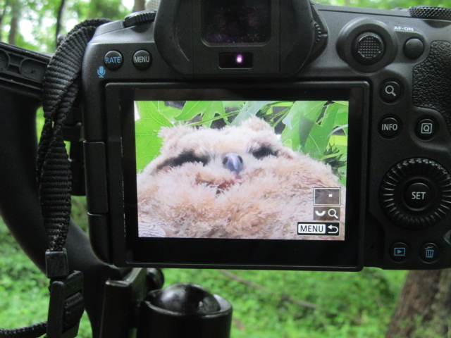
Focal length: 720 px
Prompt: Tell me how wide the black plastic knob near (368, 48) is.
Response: 1.1 centimetres.

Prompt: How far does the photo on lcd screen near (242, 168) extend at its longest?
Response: 6.7 centimetres.

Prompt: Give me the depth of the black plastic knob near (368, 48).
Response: 22.7 centimetres.

